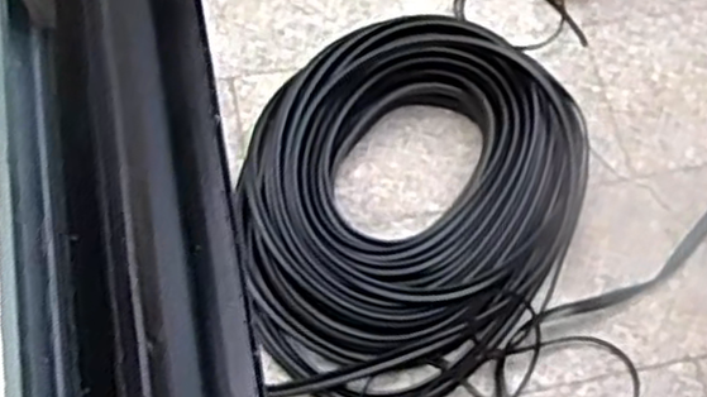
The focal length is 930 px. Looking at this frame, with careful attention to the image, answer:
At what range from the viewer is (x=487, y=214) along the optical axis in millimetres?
1324

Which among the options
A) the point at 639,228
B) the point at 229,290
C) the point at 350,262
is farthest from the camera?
the point at 639,228

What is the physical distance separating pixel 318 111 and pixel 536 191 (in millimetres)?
348

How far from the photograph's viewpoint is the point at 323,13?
5.293 ft

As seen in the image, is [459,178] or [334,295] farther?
[459,178]

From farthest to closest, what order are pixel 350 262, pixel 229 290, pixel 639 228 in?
pixel 639 228
pixel 350 262
pixel 229 290

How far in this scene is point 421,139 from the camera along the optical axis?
148.7 centimetres

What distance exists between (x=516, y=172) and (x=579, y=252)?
0.165m

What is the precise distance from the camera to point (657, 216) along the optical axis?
1.418m

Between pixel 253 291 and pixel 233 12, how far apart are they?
52.6cm

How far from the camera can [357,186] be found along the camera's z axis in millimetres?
1455

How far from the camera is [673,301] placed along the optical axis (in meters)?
1.374

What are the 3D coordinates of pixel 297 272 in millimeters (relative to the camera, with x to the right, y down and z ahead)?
(-76, 103, 1293)

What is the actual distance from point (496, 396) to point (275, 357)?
1.034 ft

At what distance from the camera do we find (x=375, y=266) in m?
1.283

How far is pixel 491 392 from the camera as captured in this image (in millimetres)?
1289

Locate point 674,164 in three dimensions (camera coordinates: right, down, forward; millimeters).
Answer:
(507, -53, 1430)

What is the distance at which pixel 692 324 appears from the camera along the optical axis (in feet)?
4.454

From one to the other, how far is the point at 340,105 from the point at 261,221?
229mm

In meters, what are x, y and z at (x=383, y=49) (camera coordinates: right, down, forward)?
(0.046, -0.223, 1.398)

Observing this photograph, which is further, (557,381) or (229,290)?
(557,381)

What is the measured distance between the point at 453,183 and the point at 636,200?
0.949 feet
